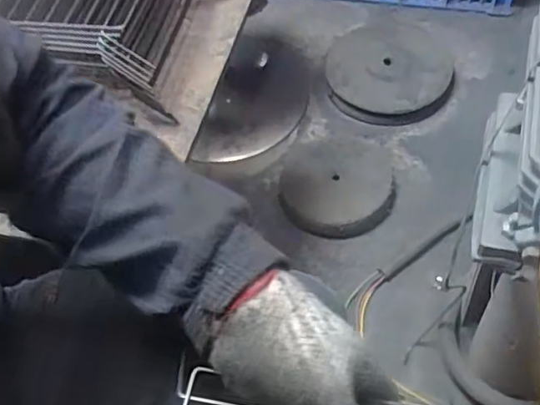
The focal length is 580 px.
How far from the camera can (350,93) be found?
1.29m

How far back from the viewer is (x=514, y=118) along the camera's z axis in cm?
55.3

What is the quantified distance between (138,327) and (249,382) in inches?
7.38

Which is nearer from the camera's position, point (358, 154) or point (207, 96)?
point (207, 96)

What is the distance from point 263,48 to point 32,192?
1134 mm

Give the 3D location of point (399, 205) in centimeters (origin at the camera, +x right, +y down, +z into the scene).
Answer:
(27.2, 1.0, 116.7)

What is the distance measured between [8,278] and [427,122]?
0.93m

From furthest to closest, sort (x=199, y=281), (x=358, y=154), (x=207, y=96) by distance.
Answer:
(x=358, y=154) → (x=207, y=96) → (x=199, y=281)

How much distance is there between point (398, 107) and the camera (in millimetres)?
1246

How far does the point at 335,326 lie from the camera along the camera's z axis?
0.36 metres

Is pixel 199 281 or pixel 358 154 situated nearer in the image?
pixel 199 281

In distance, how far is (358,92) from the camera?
129.1 centimetres

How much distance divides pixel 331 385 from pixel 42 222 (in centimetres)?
22.5

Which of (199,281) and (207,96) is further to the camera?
(207,96)

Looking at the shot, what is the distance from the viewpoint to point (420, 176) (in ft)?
3.88

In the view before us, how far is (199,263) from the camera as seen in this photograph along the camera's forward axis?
14.02 inches

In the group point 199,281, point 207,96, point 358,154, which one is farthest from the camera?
point 358,154

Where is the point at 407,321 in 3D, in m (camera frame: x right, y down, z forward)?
(0.252, 0.216, 1.005)

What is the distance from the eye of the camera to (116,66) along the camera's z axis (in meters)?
0.59

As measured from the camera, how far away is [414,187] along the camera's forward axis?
1.17 metres

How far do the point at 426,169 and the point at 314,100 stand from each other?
307 millimetres

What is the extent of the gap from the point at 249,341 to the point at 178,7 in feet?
1.69

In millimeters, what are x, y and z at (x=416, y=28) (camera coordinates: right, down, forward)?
(366, -421, 1412)
